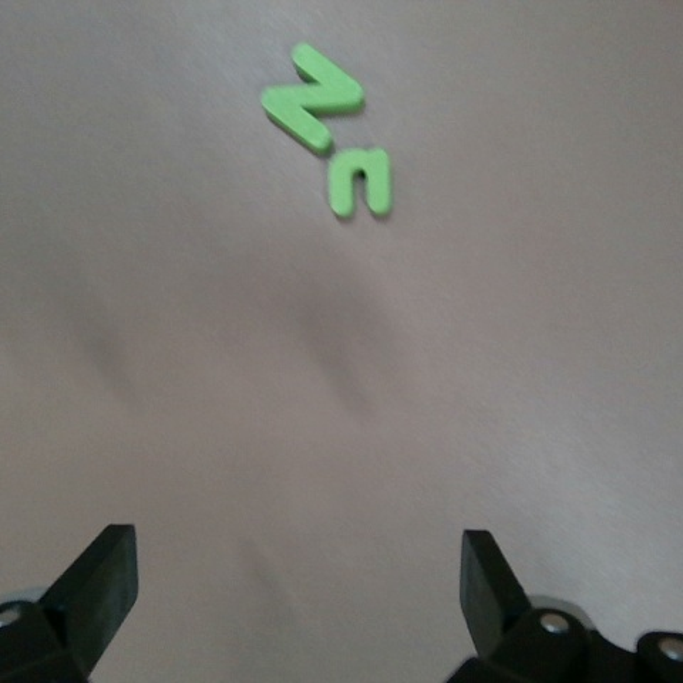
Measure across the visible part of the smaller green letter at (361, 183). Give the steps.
Real size ≈ 2.4 cm
Opposite edges: (330, 185), (391, 182)
Size in the image = sqrt((391 - 330)^2 + (185 - 182)^2) = 61 px
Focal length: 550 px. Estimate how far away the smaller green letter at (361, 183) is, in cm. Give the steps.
Depth = focal length * real size / size in the image = 550 * 2.4 / 61 = 21.6 cm
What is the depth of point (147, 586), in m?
0.244
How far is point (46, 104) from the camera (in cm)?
22.6
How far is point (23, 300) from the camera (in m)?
0.234
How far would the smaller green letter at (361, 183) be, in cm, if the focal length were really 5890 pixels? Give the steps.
Depth = focal length * real size / size in the image = 5890 * 2.4 / 61 = 231.7 cm
